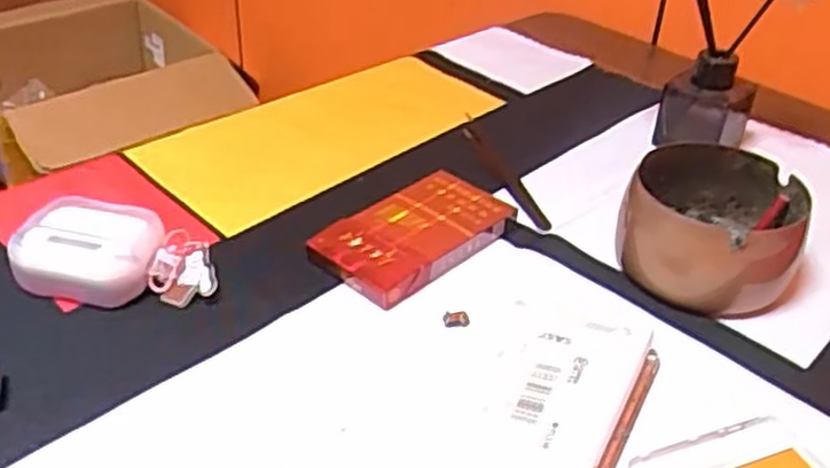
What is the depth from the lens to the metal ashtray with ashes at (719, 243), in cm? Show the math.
Edges: (616, 229), (808, 229)
Real size across the line of sight ≈ 9.7 cm
Size in pixels = 808 - 616 = 192 px
Focal length ≈ 830 px
Distance from the camera = focal length * real size / size in pixels = 830 * 9.7 / 192 = 41.9 cm
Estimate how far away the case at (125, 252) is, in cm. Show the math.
Edges: (7, 240), (216, 276)
Real size across the line of sight ≈ 10.1 cm
Size in pixels = sqrt((216 - 7)^2 + (276 - 240)^2) = 212 px
Distance from the camera = focal length * real size / size in pixels = 830 * 10.1 / 212 = 39.5 cm
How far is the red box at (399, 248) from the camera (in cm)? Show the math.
Edges: (306, 245), (516, 213)
Real size across the line of sight ≈ 11.1 cm
Size in pixels = sqrt((516 - 306)^2 + (245 - 213)^2) = 212 px
Distance from the camera = focal length * real size / size in pixels = 830 * 11.1 / 212 = 43.5 cm
